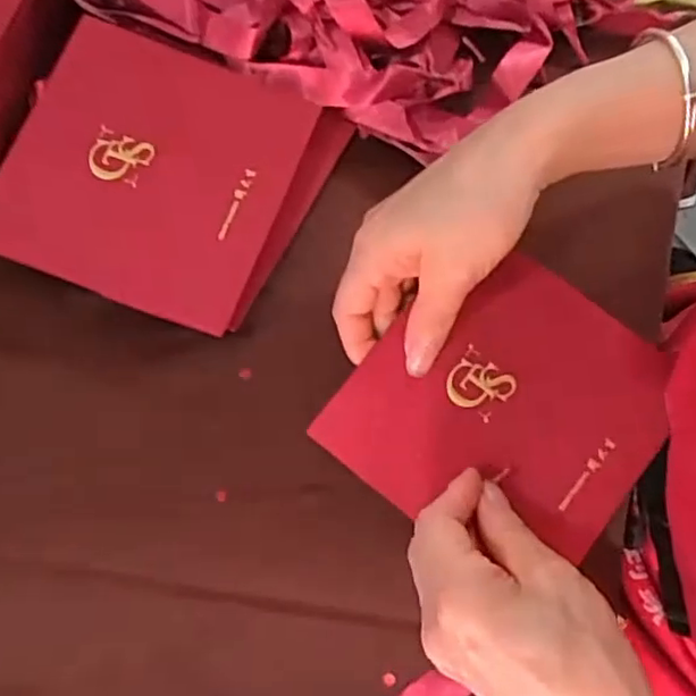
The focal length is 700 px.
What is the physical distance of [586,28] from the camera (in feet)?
1.396

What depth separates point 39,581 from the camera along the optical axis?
34.6 centimetres

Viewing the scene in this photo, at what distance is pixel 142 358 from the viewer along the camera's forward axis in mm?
370

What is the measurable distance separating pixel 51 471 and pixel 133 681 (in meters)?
0.107

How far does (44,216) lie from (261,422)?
15.3cm

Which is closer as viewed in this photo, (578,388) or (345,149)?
(578,388)

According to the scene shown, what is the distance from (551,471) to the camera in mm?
330

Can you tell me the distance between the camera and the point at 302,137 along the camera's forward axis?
1.234 feet

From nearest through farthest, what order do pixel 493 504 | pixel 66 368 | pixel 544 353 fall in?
pixel 493 504 < pixel 544 353 < pixel 66 368

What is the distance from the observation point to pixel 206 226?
0.366 metres

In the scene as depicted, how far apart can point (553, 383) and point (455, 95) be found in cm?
17.9

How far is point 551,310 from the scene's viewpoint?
13.19 inches

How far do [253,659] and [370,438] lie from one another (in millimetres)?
116

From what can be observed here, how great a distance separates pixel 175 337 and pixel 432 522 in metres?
0.172

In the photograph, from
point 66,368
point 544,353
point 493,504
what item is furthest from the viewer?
point 66,368

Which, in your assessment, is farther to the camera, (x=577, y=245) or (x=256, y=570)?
(x=577, y=245)

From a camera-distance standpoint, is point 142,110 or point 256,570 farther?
point 142,110

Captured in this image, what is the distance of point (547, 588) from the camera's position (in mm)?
251

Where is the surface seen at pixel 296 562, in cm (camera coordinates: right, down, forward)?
(-2.5, 10.5, 34.4)

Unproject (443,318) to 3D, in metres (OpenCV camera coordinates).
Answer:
(0.043, -0.013, 0.312)

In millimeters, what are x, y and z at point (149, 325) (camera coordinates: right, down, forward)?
(-104, -12, 374)

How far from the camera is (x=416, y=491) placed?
32.8 cm

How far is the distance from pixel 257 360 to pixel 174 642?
0.141 m
